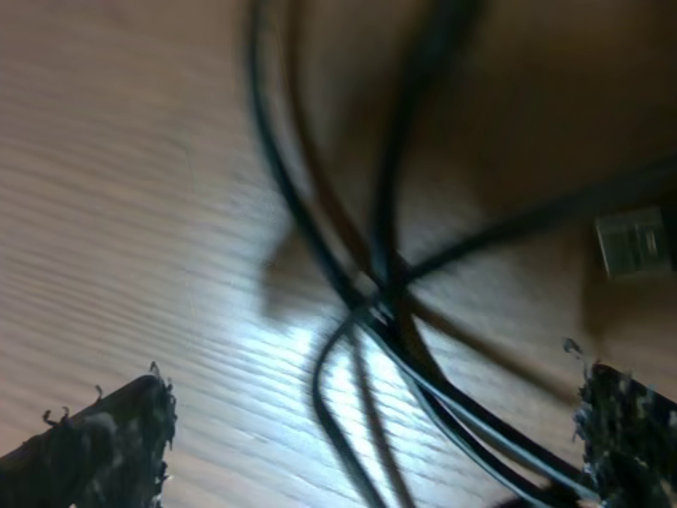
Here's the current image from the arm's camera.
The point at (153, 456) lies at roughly 0.099 m from the camera.
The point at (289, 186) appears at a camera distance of 0.115 m.
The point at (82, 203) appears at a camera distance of 0.132 m.
